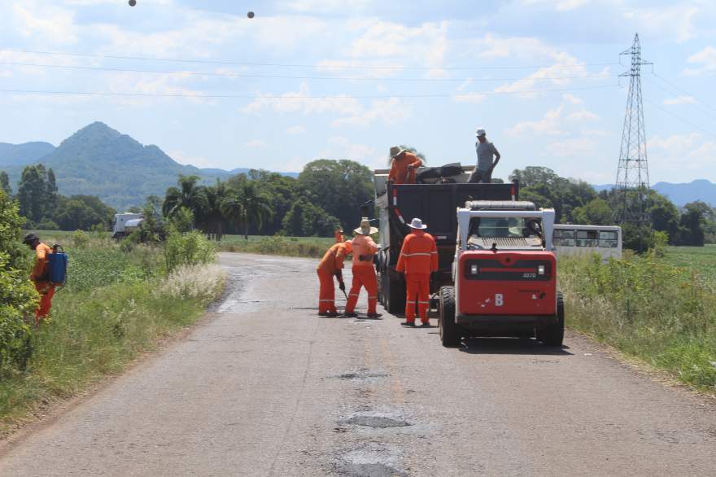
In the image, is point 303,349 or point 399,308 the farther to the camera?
point 399,308

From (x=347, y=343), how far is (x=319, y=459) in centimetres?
672

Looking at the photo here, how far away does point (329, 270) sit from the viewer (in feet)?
58.5

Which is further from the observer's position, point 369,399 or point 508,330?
point 508,330

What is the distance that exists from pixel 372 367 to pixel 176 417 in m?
3.42

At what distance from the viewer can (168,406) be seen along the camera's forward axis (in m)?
8.96

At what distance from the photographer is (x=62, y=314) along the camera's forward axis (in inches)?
528

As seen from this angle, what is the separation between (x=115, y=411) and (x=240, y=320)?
8.86 meters

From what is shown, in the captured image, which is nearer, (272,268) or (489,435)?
(489,435)

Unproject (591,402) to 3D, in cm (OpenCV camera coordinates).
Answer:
(239, 168, 925)

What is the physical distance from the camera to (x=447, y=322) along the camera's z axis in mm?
13430

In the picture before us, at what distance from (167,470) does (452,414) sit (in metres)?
2.95

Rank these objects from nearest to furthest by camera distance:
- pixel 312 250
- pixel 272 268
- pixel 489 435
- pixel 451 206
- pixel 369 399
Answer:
pixel 489 435 < pixel 369 399 < pixel 451 206 < pixel 272 268 < pixel 312 250

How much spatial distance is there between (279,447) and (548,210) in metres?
8.23

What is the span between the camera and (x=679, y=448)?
7.34 meters

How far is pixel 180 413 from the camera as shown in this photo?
8641 millimetres

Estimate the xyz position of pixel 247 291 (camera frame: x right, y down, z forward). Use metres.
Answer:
(-3.09, 1.47, 25.36)

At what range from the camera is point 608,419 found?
8.41 meters

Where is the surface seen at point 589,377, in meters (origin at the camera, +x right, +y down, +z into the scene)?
(2.79, 1.67, 10.88)

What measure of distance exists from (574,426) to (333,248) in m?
10.4

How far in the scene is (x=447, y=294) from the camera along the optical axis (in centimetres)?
1380

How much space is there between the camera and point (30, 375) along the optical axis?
9578 mm

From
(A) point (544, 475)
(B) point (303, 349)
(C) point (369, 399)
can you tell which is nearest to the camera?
(A) point (544, 475)
